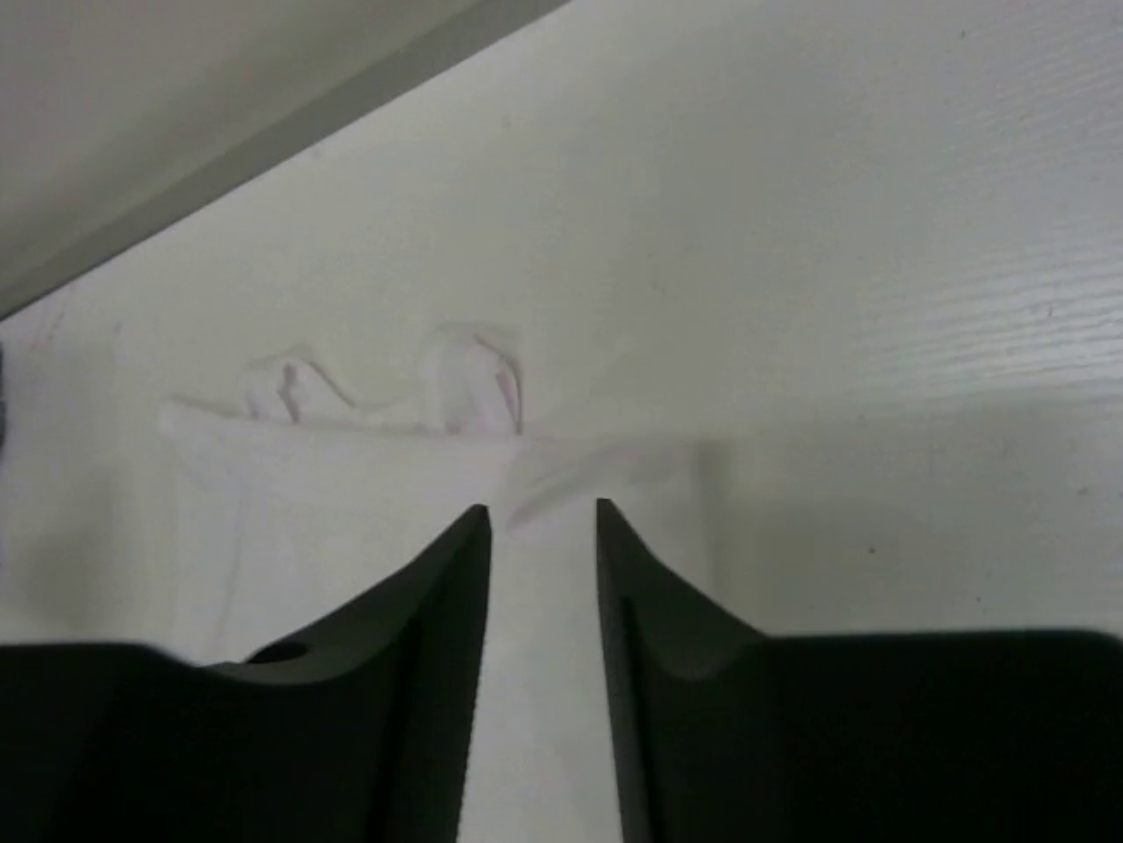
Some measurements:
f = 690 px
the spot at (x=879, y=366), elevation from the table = 0 centimetres
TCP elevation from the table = 9 centimetres
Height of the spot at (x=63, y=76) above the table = 7 centimetres
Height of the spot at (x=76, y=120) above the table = 5 centimetres
